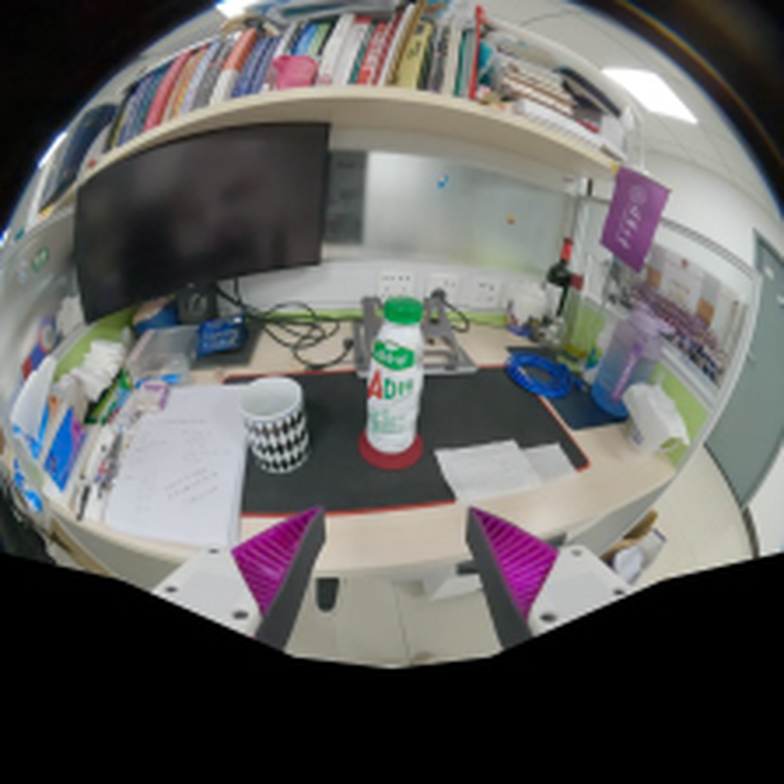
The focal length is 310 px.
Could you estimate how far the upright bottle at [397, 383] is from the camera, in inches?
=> about 13.4 in
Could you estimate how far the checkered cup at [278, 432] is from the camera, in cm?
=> about 32.5 cm
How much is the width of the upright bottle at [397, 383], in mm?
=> about 59 mm
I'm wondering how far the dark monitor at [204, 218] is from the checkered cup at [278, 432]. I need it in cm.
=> about 44.1 cm
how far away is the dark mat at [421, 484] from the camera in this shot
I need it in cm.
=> about 36.9 cm
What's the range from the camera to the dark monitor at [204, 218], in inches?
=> about 16.5 in
